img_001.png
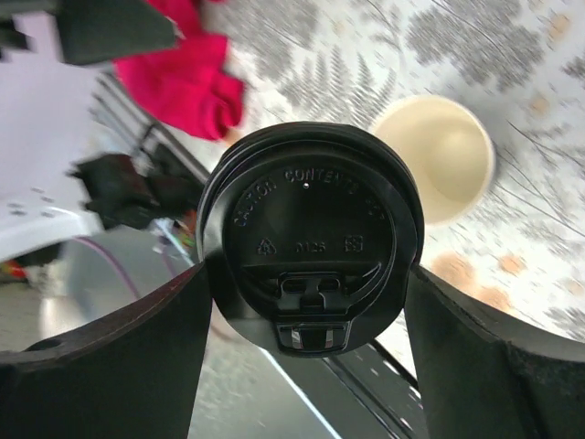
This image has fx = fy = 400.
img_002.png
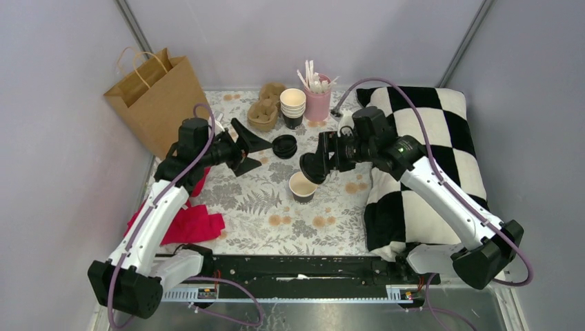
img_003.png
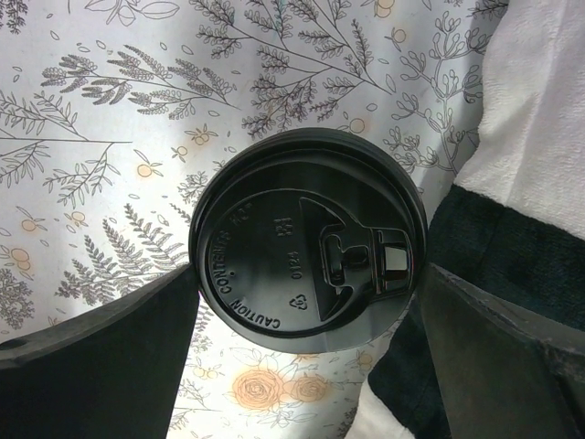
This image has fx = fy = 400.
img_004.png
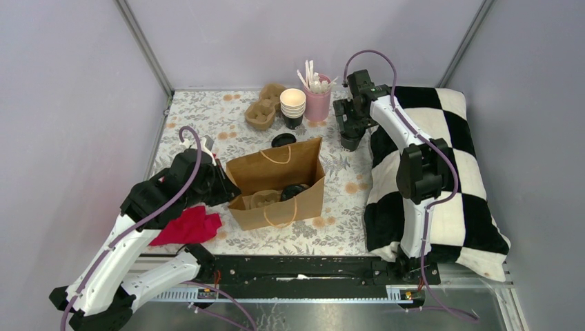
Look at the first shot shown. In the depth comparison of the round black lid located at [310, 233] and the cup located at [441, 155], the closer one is the round black lid.
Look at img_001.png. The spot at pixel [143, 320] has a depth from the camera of 9 centimetres.
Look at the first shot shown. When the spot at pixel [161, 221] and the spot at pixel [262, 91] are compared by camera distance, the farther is the spot at pixel [161, 221].
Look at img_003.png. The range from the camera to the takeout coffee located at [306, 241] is 14 centimetres.
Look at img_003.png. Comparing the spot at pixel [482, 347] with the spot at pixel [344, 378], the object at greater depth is the spot at pixel [344, 378].
